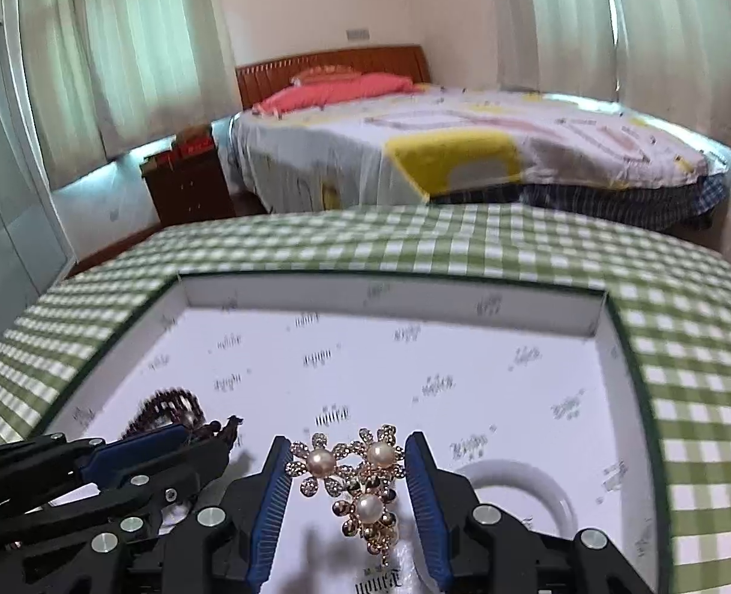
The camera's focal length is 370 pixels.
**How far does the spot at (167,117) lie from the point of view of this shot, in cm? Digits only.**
189.1

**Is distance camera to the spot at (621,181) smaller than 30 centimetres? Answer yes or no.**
no

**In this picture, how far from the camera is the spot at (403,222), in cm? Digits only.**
42.1

